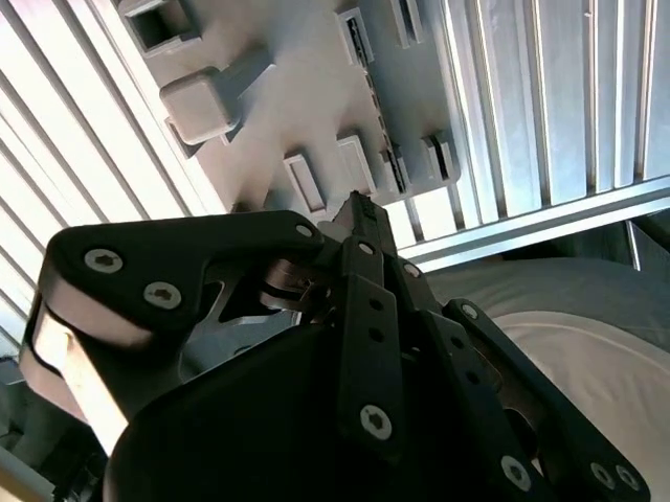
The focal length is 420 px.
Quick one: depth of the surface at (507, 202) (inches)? 14.9 in
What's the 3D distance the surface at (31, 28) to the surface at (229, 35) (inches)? 5.8 in
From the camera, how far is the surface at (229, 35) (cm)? 30.1 cm
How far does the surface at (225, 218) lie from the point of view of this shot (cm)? 10.6 cm
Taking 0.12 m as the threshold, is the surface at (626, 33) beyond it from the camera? yes
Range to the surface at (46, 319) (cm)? 7.8 cm
